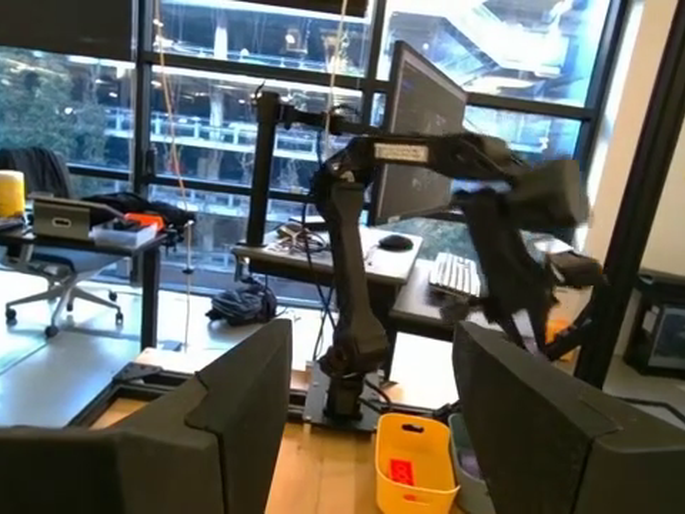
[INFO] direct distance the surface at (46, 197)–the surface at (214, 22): 210 cm
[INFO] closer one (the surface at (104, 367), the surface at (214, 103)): the surface at (104, 367)
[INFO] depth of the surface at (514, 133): 351 cm
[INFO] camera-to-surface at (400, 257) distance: 136 cm
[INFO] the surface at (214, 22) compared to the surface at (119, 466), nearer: the surface at (119, 466)
